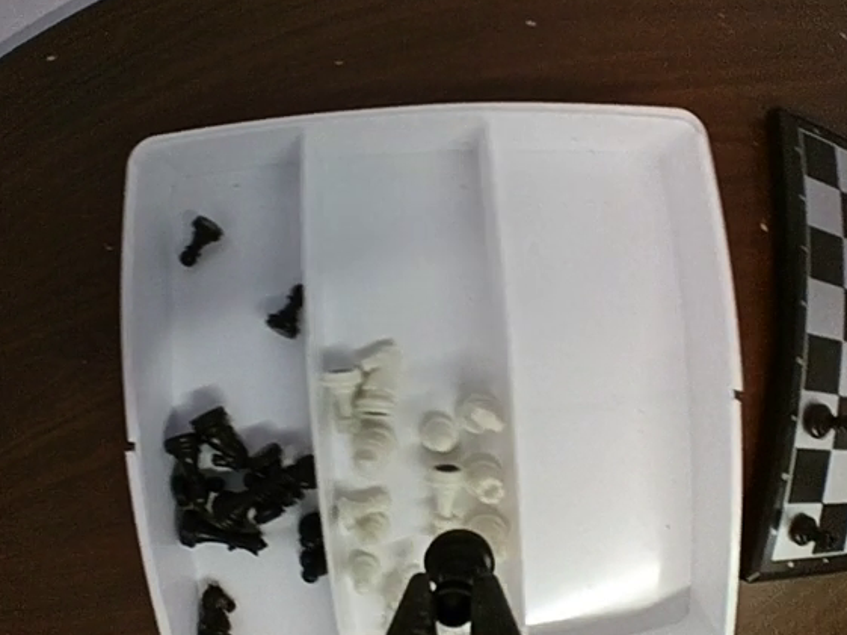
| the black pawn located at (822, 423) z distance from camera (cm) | 22.5 |
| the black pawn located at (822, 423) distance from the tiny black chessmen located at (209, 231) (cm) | 33.3 |
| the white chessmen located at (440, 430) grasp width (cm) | 1.7 |
